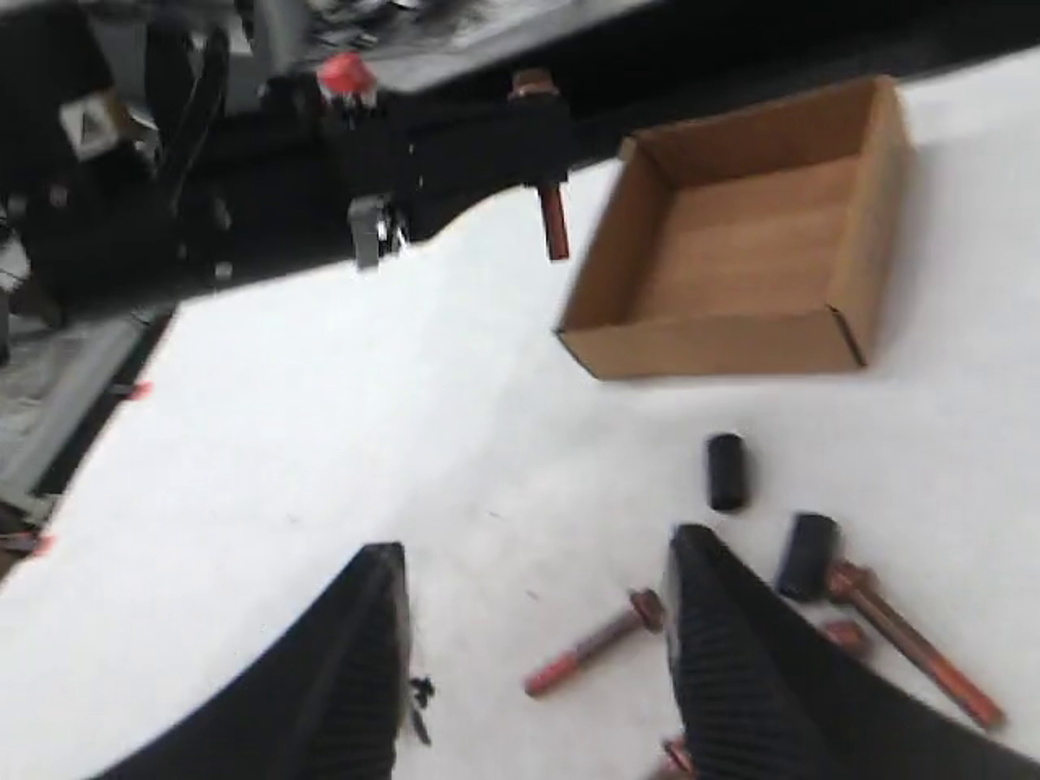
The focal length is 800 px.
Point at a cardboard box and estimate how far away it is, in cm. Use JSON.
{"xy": [738, 255], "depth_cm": 45.2}
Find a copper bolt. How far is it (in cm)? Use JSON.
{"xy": [850, 584], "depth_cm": 30.5}
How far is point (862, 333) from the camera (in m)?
0.36
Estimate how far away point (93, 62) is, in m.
0.26
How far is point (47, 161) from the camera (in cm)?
25.5
